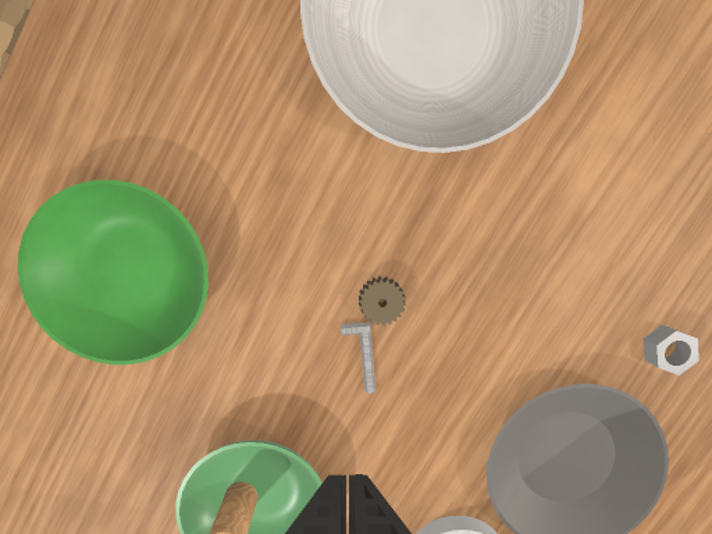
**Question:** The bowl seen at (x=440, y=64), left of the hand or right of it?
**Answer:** Right

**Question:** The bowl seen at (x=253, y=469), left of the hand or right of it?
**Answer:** Left

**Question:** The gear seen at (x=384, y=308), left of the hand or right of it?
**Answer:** Right

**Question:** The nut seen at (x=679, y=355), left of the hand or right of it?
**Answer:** Right

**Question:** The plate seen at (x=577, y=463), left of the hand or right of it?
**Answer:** Right

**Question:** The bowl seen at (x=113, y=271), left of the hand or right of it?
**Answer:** Left

